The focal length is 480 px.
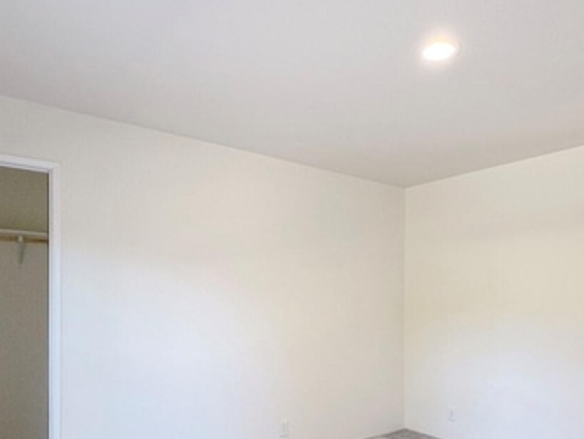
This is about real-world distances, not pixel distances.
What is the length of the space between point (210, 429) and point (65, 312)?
4.39 feet

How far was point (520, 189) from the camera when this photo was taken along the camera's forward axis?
3940mm

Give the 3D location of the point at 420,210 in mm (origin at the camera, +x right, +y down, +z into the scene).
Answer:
(1305, -58, 4807)

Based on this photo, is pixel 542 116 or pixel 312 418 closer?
pixel 542 116

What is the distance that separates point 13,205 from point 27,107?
5.05 ft

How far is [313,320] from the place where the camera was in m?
4.14

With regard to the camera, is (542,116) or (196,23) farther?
(542,116)

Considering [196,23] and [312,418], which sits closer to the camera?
[196,23]

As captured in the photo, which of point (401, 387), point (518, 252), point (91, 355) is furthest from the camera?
point (401, 387)

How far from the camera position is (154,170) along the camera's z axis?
3.48m

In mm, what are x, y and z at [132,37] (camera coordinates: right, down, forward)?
(-697, -776, 2322)

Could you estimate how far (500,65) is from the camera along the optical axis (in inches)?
95.1

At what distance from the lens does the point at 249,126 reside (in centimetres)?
339

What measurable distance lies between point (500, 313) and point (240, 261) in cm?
224

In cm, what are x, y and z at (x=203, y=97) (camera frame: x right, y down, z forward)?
(-49, -67, 292)

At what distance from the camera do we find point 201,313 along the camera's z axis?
3530 millimetres

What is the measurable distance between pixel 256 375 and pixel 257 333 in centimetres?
34

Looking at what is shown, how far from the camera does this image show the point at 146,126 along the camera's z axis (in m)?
3.45

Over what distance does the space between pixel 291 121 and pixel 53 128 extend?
146cm

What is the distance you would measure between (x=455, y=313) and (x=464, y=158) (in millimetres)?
1408

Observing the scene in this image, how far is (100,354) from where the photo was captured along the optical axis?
307cm

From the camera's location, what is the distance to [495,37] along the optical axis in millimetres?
2181

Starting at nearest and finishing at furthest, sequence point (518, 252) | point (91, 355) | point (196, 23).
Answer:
point (196, 23), point (91, 355), point (518, 252)
